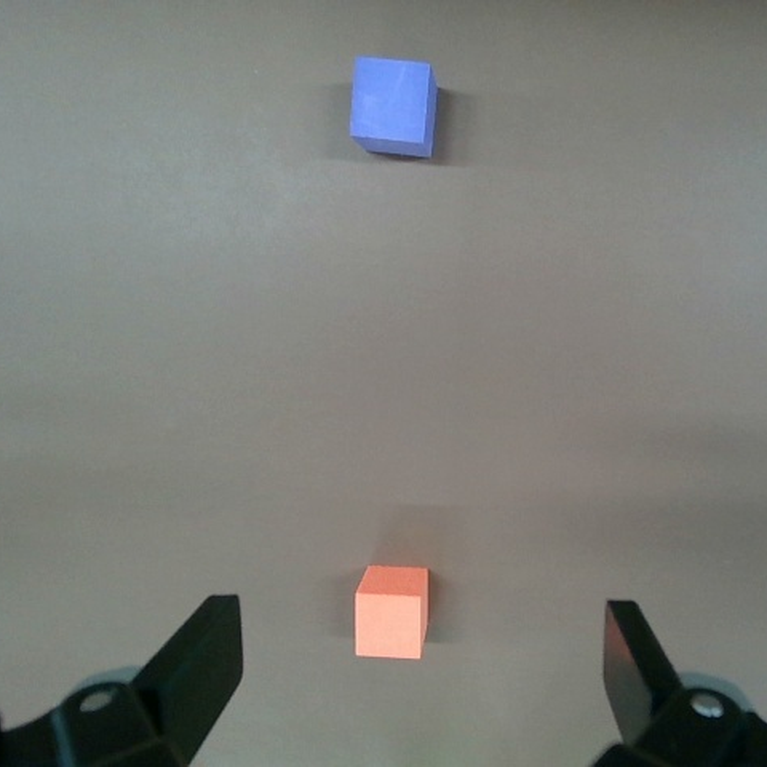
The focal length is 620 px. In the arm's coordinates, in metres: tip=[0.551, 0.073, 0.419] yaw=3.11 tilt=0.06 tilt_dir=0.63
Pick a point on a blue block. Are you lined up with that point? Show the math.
Blue block: pixel (392, 91)
Where the gripper would land: (473, 382)
Gap right in the image ≈ -0.059 m
Gap up in the image ≈ 0.239 m
Image right, in the arm's axes = (cos(yaw), sin(yaw)) = (cos(3.11), sin(3.11)) = (-1.000, 0.032)
Image up, in the arm's axes = (-sin(yaw), cos(yaw)) = (-0.032, -1.000)
Move = gap right * image right + gap up * image up = -0.059 * (-1.000, 0.032) + 0.239 * (-0.032, -1.000) = (0.051, -0.241) m
Target = tip + move = (0.551, 0.073) + (0.051, -0.241) = (0.602, -0.168) m
Length of the move = sqrt(0.051^2 + (-0.241)^2) = 0.246 m
Lined up (within 0.02 m)? 0.246 >= 0.02, so no
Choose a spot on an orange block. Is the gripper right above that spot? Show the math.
Orange block: pixel (392, 598)
Where the gripper would land: (473, 382)
Gap right in the image ≈ -0.073 m
Gap up in the image ≈ -0.189 m
Image right, in the arm's axes = (cos(yaw), sin(yaw)) = (cos(3.11), sin(3.11)) = (-1.000, 0.032)
Image up, in the arm's axes = (-sin(yaw), cos(yaw)) = (-0.032, -1.000)
Move = gap right * image right + gap up * image up = -0.073 * (-1.000, 0.032) + (-0.189) * (-0.032, -1.000) = (0.079, 0.187) m
Target = tip + move = (0.551, 0.073) + (0.079, 0.187) = (0.630, 0.260) m
Length of the move = sqrt(0.079^2 + 0.187^2) = 0.203 m
Lined up (within 0.02 m)? 0.203 >= 0.02, so no
